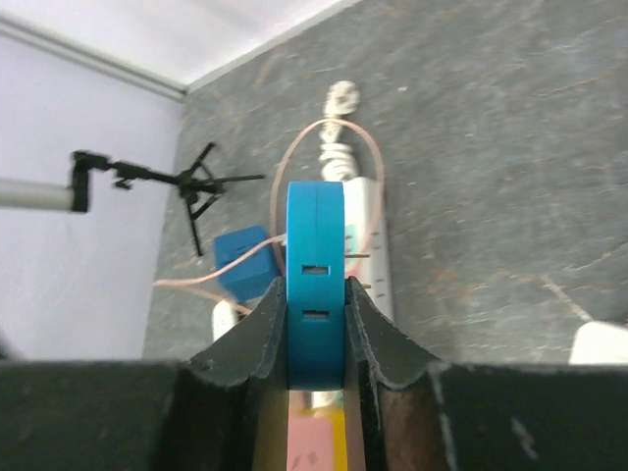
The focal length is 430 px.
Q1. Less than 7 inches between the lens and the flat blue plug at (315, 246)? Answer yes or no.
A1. Yes.

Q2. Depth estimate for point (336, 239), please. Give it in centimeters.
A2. 11.9 centimeters.

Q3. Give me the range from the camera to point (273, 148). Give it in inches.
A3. 22.0 inches.

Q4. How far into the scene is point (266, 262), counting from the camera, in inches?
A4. 17.6 inches.

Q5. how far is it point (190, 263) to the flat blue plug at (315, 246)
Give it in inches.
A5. 24.1 inches.

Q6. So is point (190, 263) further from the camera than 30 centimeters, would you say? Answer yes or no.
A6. Yes.

